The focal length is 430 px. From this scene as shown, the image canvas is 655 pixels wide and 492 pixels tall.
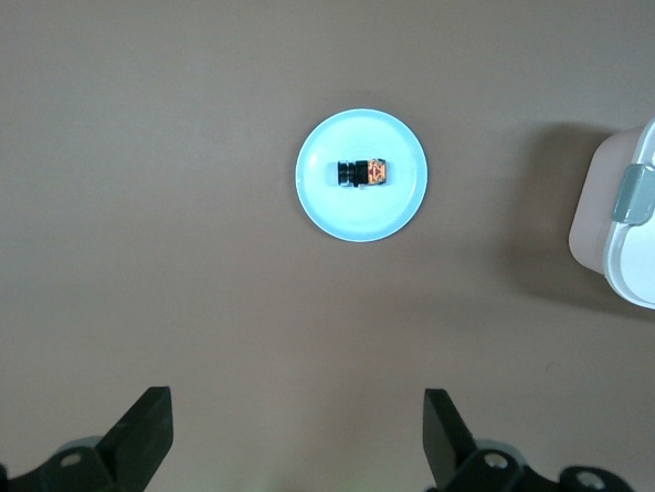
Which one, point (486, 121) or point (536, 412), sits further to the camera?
point (536, 412)

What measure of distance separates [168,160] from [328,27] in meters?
0.298

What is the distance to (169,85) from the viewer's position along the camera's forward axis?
614 millimetres

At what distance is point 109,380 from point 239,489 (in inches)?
10.96

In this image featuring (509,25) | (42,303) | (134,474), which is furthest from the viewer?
(42,303)

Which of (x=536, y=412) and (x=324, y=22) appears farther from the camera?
(x=536, y=412)

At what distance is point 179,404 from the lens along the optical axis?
26.98 inches

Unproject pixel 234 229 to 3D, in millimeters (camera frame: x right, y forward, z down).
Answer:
(-139, 642, -25)

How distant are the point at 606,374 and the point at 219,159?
676mm

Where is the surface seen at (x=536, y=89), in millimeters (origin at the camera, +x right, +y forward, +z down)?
(293, 602, -221)

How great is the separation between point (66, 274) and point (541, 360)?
75.0 cm

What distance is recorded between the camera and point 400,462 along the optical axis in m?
0.690

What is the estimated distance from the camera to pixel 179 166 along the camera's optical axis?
630 millimetres

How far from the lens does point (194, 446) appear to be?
2.281 ft

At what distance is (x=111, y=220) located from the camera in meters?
0.644

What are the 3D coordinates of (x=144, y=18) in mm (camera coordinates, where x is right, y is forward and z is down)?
(-259, 601, -322)

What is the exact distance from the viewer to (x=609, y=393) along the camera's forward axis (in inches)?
26.11

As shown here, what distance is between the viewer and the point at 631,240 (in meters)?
0.473

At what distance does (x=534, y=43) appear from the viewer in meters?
0.593

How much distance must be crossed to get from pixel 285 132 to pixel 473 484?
22.67 inches

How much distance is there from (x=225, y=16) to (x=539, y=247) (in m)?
0.561

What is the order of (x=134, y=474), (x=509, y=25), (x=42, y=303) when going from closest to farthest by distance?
(x=134, y=474) < (x=509, y=25) < (x=42, y=303)

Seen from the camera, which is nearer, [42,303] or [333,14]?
[333,14]
